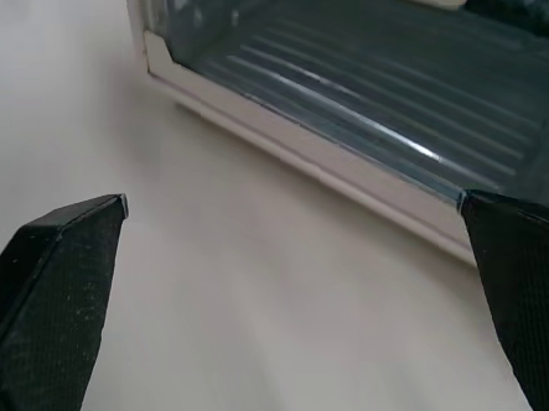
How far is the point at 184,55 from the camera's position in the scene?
0.288m

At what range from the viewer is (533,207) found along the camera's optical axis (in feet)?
0.265

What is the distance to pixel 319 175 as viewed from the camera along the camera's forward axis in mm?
240

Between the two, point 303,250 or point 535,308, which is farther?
point 303,250

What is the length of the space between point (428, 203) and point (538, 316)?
5.64 inches

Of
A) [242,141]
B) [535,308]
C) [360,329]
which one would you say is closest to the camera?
[535,308]

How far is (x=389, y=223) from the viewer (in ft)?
0.856

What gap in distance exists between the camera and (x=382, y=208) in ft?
0.746

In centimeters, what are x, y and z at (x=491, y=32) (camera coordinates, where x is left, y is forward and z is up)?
(-14.7, 32.5, 11.8)

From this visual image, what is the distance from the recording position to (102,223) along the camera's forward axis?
0.288ft

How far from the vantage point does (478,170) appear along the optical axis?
0.781ft

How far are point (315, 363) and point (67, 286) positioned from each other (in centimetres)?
15.2

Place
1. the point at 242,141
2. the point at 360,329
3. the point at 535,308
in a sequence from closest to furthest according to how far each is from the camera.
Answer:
1. the point at 535,308
2. the point at 360,329
3. the point at 242,141

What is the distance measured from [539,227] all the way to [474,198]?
0.076 feet

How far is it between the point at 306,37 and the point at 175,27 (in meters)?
0.090

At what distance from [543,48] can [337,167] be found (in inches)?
7.39

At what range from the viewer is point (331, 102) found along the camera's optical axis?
0.270m

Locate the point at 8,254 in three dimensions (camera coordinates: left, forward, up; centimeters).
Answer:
(3.8, 6.9, -0.7)

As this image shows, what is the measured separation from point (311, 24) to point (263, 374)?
23.4 centimetres

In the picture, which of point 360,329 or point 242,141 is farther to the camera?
point 242,141

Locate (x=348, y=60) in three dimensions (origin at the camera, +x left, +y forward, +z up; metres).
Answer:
(-0.047, 0.302, 0.091)

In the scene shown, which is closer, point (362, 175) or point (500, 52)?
point (362, 175)

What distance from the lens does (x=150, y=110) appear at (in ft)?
1.027
